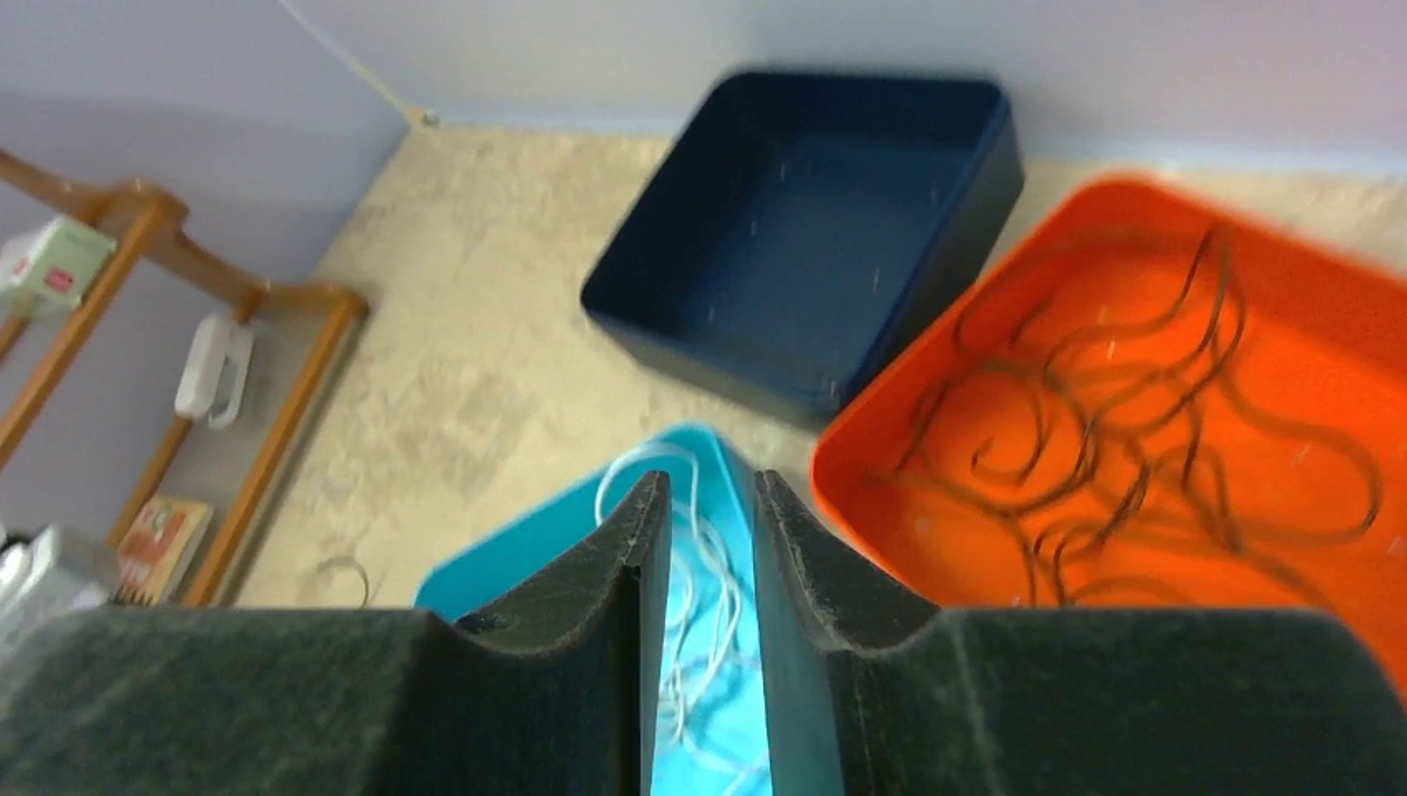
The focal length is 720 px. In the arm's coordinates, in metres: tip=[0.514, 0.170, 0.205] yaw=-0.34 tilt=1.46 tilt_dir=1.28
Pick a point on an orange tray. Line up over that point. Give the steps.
Orange tray: at (1125, 440)
Going straight down, the gripper lands at: (928, 662)
Offset right in the image ≈ 0.095 m
Offset up in the image ≈ 0.077 m
Image right, in the arm's axes = (cos(yaw), sin(yaw)) = (cos(-0.34), sin(-0.34)) = (0.943, -0.333)
Image up, in the arm's axes = (-sin(yaw), cos(yaw)) = (0.333, 0.943)
Move = offset right * image right + offset up * image up = 0.095 * (0.943, -0.333) + 0.077 * (0.333, 0.943) = (0.115, 0.041) m
Goal = tip + move = (0.514, 0.170) + (0.115, 0.041) = (0.629, 0.211) m
Distance to move = sqrt(0.115^2 + 0.041^2) = 0.122 m
Already lined up (within 0.02 m)? 0.122 >= 0.02, so no
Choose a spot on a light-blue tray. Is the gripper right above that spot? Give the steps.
Light-blue tray: at (495, 564)
Going straight down, the gripper lands at: (928, 662)
Offset right in the image ≈ -0.206 m
Offset up in the image ≈ 0.063 m
Image right, in the arm's axes = (cos(yaw), sin(yaw)) = (cos(-0.34), sin(-0.34)) = (0.943, -0.333)
Image up, in the arm's axes = (-sin(yaw), cos(yaw)) = (0.333, 0.943)
Move = offset right * image right + offset up * image up = -0.206 * (0.943, -0.333) + 0.063 * (0.333, 0.943) = (-0.173, 0.128) m
Goal = tip + move = (0.514, 0.170) + (-0.173, 0.128) = (0.341, 0.298) m
Distance to move = sqrt((-0.173)^2 + 0.128^2) = 0.215 m
Lined up (within 0.02 m)? 0.215 >= 0.02, so no
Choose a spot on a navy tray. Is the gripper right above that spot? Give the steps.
Navy tray: at (808, 231)
Going straight down, the gripper lands at: (928, 662)
Offset right in the image ≈ -0.030 m
Offset up in the image ≈ 0.248 m
Image right, in the arm's axes = (cos(yaw), sin(yaw)) = (cos(-0.34), sin(-0.34)) = (0.943, -0.333)
Image up, in the arm's axes = (-sin(yaw), cos(yaw)) = (0.333, 0.943)
Move = offset right * image right + offset up * image up = -0.030 * (0.943, -0.333) + 0.248 * (0.333, 0.943) = (0.054, 0.244) m
Goal = tip + move = (0.514, 0.170) + (0.054, 0.244) = (0.568, 0.414) m
Distance to move = sqrt(0.054^2 + 0.244^2) = 0.250 m
Lined up (within 0.02 m)? 0.250 >= 0.02, so no
